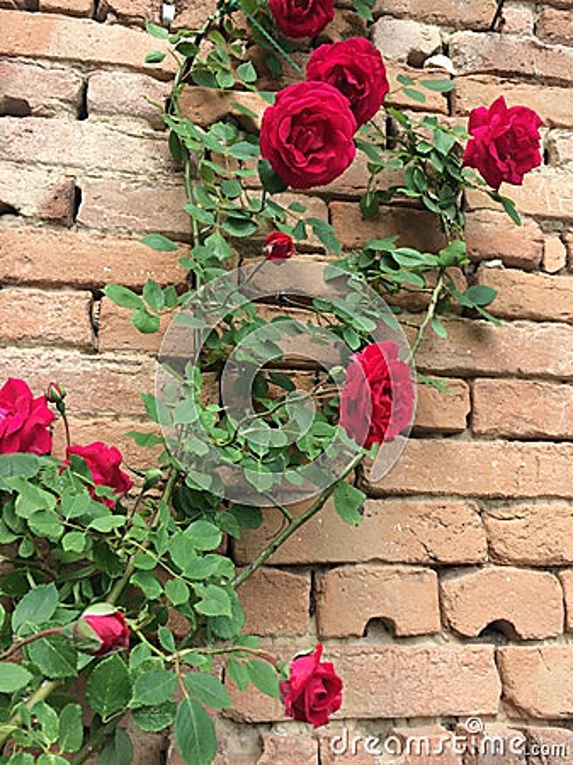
A grasp on the rose bud at (x=312, y=689) requires a jaw opening of about 0.05m.
Measured end to end, the weathered brick at (x=407, y=689) is approximately 0.25m.
From the image, the width of the red rose at (x=308, y=135) is estimated at 0.10m.
